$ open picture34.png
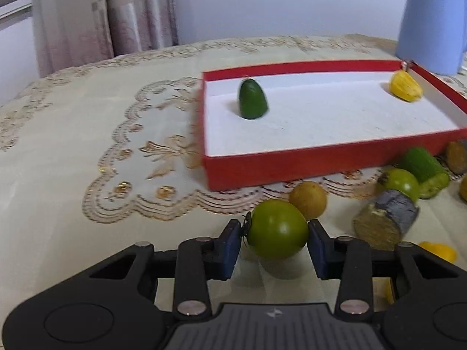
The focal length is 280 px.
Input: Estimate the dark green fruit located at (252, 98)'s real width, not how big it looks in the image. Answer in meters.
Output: 0.03
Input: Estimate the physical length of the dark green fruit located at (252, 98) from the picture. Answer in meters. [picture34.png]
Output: 0.05
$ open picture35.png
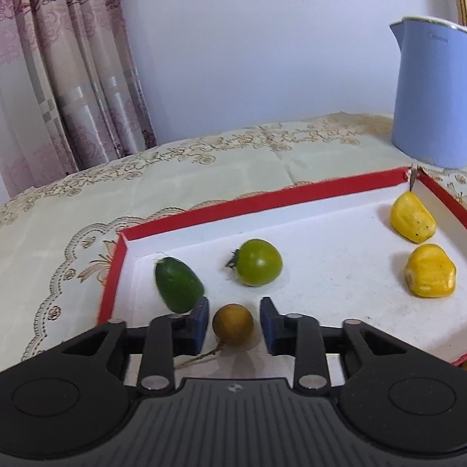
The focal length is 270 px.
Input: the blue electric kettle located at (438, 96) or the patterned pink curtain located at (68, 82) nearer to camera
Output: blue electric kettle
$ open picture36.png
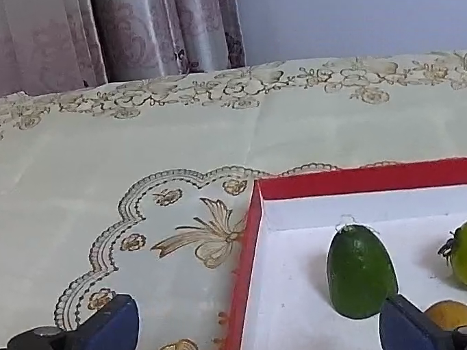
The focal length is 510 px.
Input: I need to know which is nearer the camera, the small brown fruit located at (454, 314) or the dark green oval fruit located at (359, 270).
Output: small brown fruit
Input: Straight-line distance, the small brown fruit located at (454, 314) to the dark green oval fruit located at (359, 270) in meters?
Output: 0.05
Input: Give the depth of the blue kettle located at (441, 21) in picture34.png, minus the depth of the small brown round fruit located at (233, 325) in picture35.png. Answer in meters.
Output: 0.26
